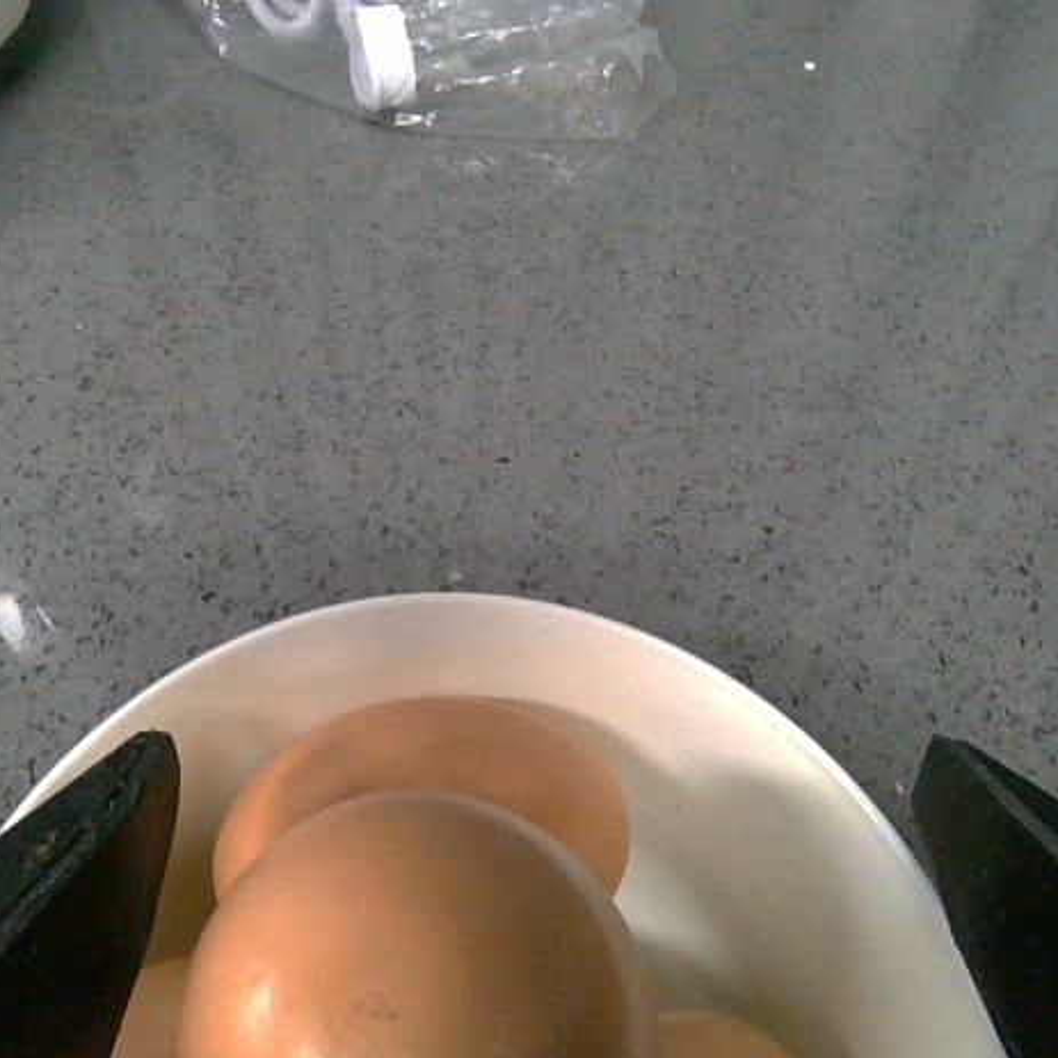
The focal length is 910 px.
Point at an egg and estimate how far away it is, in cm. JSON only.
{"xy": [414, 947], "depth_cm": 8.2}
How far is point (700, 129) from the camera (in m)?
0.311
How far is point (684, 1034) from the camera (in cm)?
10.4
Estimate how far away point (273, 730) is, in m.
0.124
